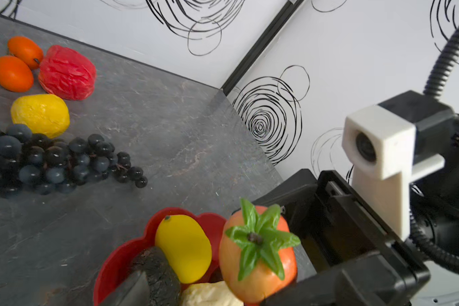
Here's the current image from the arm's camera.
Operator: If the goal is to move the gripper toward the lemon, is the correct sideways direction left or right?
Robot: Left.
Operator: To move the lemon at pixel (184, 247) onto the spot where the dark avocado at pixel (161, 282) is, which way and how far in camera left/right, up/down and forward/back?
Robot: 0.01 meters to the left; 0.02 meters down; 0.04 meters back.
